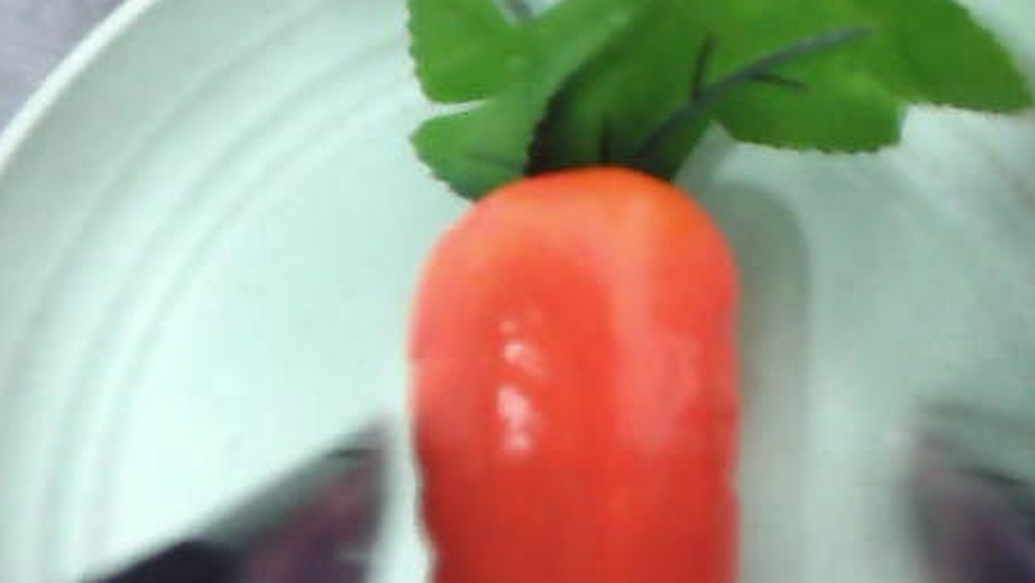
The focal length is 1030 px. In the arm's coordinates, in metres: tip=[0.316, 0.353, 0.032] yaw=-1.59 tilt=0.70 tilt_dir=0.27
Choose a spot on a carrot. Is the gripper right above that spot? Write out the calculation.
Carrot: pixel (577, 434)
Going straight down, the gripper lands at: (650, 444)
Error right in the picture ≈ -0.003 m
Error up in the picture ≈ -0.001 m
Picture right, in the arm's axes = (cos(yaw), sin(yaw)) = (cos(-1.59), sin(-1.59)) = (-0.019, -1.000)
Picture up, in the arm's axes = (-sin(yaw), cos(yaw)) = (1.000, -0.019)
Move = error right * picture right + error up * picture up = -0.003 * (-0.019, -1.000) + (-0.001) * (1.000, -0.019) = (-0.001, 0.003) m
Target = tip + move = (0.316, 0.353) + (-0.001, 0.003) = (0.315, 0.356) m
Length of the move = sqrt((-0.001)^2 + 0.003^2) = 0.003 m
Lined up (within 0.02 m)? 0.003 < 0.02, so yes
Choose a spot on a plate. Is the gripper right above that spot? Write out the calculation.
Plate: pixel (152, 271)
Going straight down, the gripper lands at: (650, 444)
Error right in the picture ≈ -0.087 m
Error up in the picture ≈ 0.030 m
Picture right, in the arm's axes = (cos(yaw), sin(yaw)) = (cos(-1.59), sin(-1.59)) = (-0.019, -1.000)
Picture up, in the arm's axes = (-sin(yaw), cos(yaw)) = (1.000, -0.019)
Move = error right * picture right + error up * picture up = -0.087 * (-0.019, -1.000) + 0.030 * (1.000, -0.019) = (0.032, 0.086) m
Target = tip + move = (0.316, 0.353) + (0.032, 0.086) = (0.348, 0.439) m
Length of the move = sqrt(0.032^2 + 0.086^2) = 0.092 m
Lined up (within 0.02 m)? 0.092 >= 0.02, so no
